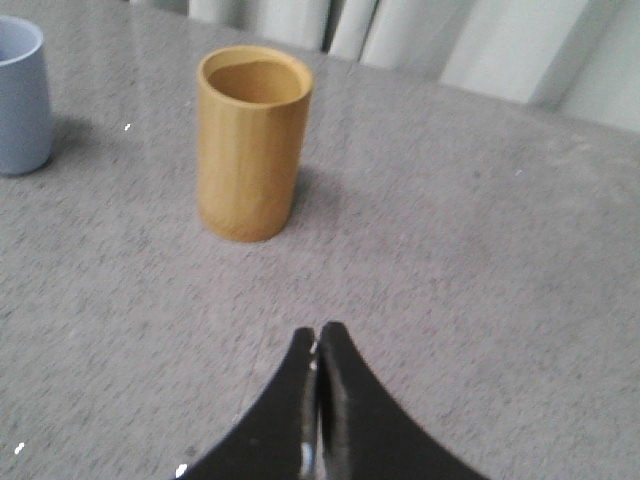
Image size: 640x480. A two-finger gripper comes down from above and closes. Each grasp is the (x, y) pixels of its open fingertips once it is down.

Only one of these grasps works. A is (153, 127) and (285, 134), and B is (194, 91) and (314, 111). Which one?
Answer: B

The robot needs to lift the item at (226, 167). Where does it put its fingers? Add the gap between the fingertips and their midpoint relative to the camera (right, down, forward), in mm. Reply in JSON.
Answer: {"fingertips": [[191, 100], [314, 116]], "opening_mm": 90, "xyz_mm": [-46, -88, 363]}

